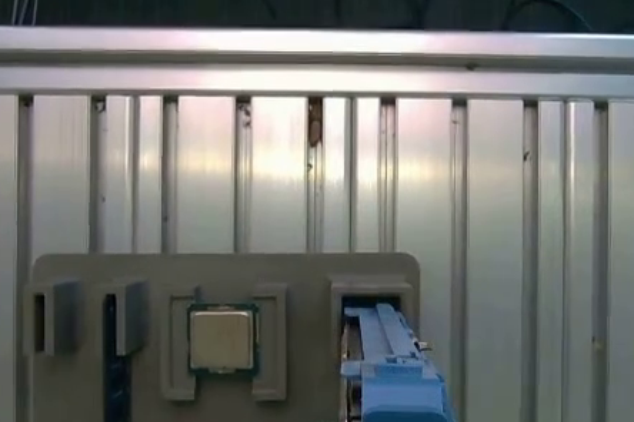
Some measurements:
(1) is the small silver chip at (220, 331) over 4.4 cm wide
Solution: No.
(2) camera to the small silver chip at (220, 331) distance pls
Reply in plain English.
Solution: I'd say 29.0 cm.
